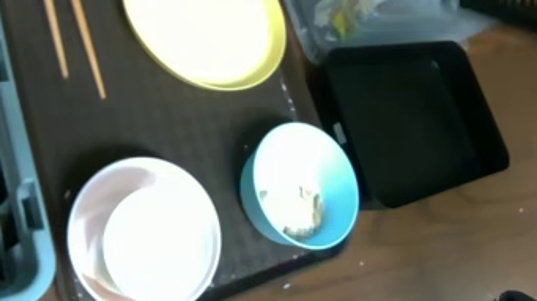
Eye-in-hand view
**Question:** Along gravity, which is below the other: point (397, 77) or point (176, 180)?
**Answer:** point (397, 77)

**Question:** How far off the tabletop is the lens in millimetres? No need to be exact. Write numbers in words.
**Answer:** four hundred ten millimetres

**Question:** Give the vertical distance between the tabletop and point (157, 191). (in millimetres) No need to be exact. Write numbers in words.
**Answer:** thirty-five millimetres

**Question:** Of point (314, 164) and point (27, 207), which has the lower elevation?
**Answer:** point (314, 164)

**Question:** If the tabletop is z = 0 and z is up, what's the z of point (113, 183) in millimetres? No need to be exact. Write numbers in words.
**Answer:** forty-two millimetres

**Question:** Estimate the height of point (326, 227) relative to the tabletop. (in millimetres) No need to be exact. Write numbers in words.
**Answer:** twenty-five millimetres

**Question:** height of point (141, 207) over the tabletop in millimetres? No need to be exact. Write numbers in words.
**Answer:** twenty-seven millimetres

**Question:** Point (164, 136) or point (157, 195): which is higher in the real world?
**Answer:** point (157, 195)

